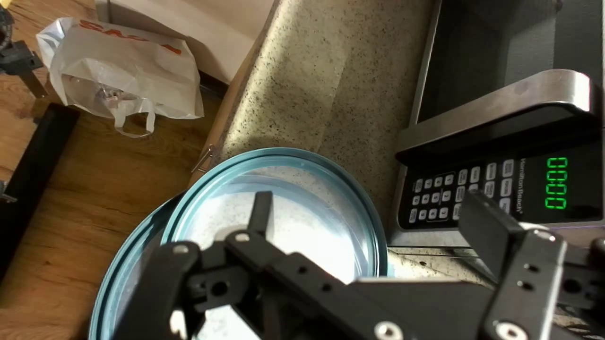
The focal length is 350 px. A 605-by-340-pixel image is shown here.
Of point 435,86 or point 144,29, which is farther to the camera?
point 144,29

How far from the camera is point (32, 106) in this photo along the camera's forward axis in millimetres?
1010

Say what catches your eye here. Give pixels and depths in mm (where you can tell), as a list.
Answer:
- lid [321, 213]
- plastic bag [123, 71]: 881 mm

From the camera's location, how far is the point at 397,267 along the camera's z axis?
47.1 cm

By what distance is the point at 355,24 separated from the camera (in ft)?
1.72

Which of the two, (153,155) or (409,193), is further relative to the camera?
(153,155)

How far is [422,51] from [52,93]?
1.05 metres

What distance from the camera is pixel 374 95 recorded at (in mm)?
516

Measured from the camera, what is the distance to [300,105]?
458 millimetres

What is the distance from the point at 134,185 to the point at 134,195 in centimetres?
3.2

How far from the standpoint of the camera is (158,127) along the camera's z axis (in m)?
1.18

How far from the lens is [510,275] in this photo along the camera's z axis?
9.0cm

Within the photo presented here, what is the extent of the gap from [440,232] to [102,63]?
874 millimetres

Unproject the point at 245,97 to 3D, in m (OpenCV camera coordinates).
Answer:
(-0.072, -0.089, 0.425)

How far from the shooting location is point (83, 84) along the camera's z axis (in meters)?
0.92

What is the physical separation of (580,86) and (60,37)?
3.537ft

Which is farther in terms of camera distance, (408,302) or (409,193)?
(409,193)

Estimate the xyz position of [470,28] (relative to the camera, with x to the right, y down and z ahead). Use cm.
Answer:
(22.0, -18.9, 46.1)
